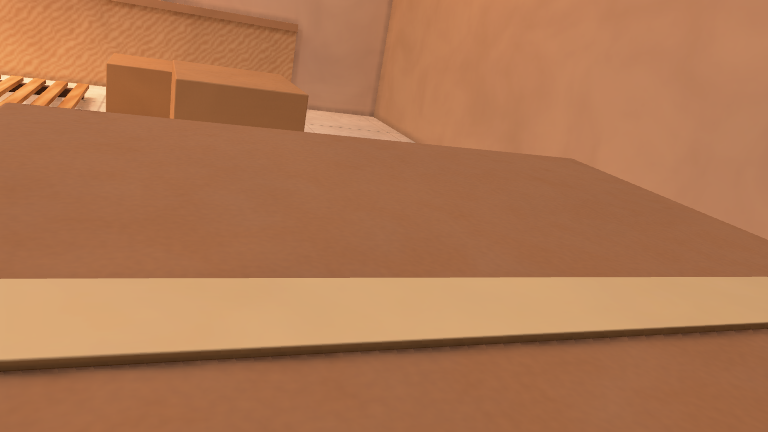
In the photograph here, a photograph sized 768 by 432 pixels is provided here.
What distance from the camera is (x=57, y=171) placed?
38.0cm

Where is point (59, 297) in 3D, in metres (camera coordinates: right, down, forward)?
(-0.130, 0.033, 0.225)

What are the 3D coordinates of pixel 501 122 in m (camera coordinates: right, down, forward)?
(0.593, -0.472, 2.828)

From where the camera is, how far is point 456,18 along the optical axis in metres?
3.300

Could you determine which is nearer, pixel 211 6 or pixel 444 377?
pixel 444 377

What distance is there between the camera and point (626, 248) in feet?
1.435

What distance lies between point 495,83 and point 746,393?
2.774 m

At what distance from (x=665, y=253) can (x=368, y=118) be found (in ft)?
13.217

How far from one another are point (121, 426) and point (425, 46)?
12.153 ft

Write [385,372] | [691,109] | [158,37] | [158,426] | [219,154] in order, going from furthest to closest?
[158,37] > [691,109] > [219,154] > [385,372] > [158,426]

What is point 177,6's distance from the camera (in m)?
3.683

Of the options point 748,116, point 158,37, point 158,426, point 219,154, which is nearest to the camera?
point 158,426

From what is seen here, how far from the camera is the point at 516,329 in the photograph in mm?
267

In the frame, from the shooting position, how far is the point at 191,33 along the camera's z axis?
149.27 inches

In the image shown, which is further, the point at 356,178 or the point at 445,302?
the point at 356,178

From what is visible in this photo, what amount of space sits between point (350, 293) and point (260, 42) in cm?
399.6

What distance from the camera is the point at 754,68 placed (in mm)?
1640

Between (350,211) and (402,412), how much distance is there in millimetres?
220

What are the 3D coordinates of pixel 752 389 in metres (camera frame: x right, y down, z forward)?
(0.172, 0.081, 0.262)

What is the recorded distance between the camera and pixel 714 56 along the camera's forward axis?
1.759 meters

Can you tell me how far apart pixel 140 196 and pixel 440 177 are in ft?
0.946

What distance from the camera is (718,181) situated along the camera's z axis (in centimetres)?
173.0

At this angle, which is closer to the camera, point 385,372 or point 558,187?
point 385,372
